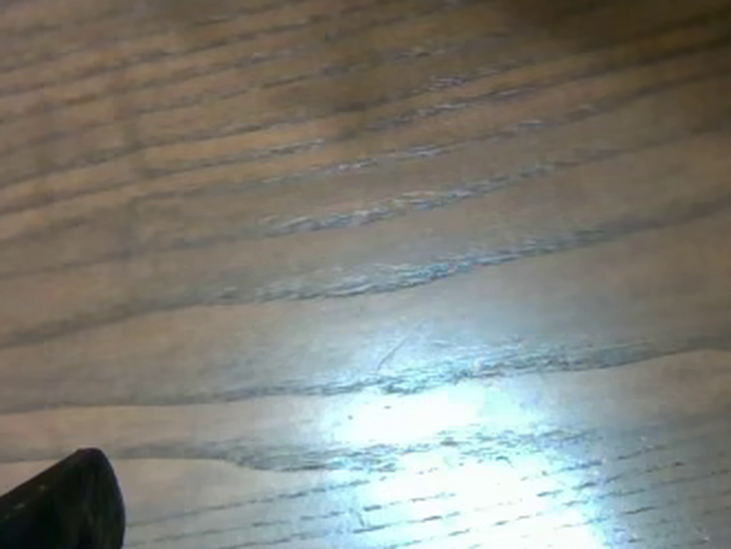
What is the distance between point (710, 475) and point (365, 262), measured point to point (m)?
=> 0.097
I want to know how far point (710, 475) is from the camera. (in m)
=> 0.165
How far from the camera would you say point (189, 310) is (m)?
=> 0.179
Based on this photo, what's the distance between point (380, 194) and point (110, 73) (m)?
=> 0.067
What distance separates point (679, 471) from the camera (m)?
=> 0.166
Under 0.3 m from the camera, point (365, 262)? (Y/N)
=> Y
